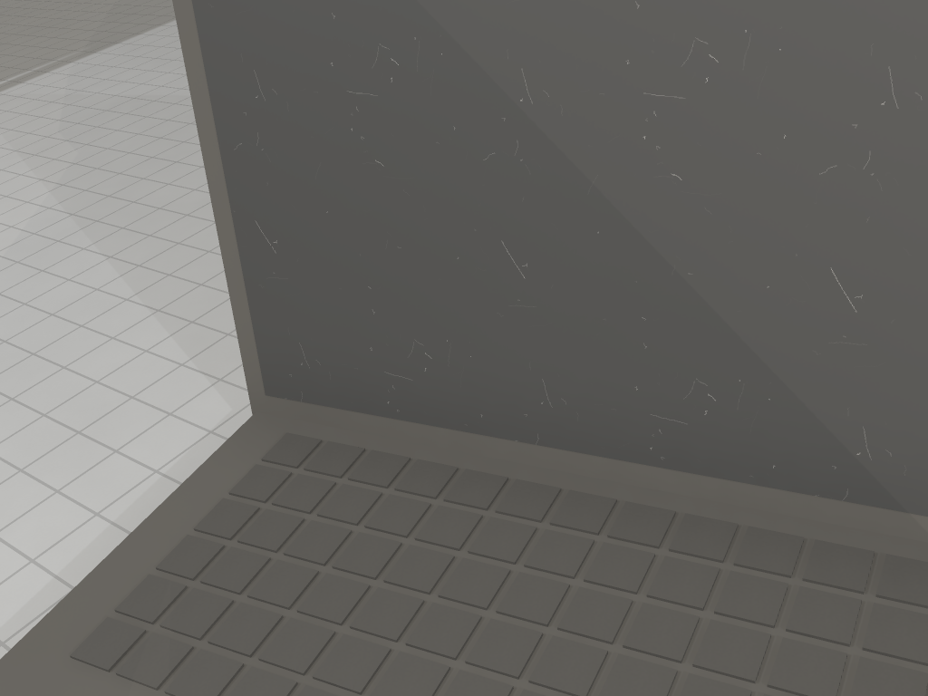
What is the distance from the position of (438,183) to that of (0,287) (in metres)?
0.356

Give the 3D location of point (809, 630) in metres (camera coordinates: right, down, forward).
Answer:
(0.090, 0.073, 0.271)

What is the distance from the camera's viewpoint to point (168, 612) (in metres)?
0.319

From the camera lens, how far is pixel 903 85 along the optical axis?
0.810 feet

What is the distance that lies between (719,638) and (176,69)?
30.53 inches

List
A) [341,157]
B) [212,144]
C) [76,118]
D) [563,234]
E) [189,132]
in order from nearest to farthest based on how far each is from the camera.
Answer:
[563,234], [341,157], [212,144], [189,132], [76,118]

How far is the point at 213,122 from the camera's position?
1.169ft

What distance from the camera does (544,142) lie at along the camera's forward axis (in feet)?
0.979

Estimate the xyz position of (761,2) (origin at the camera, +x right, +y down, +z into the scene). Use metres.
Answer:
(0.073, -0.084, 0.255)

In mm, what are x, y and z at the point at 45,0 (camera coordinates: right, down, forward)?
(-517, -430, 1291)

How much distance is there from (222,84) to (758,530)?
0.222 metres

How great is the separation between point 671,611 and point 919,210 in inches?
4.81

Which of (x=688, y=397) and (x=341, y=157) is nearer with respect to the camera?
(x=688, y=397)

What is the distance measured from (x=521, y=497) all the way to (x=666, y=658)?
7.9 cm

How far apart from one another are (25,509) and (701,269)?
0.269 meters

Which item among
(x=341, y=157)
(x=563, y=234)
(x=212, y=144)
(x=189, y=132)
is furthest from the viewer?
(x=189, y=132)

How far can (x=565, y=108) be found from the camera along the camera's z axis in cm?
29.1

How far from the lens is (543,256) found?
31.3 centimetres

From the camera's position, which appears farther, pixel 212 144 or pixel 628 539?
pixel 212 144

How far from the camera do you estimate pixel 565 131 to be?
11.57 inches

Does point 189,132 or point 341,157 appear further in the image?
point 189,132

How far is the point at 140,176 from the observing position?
69.0cm

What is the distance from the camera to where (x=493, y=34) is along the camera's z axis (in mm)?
293
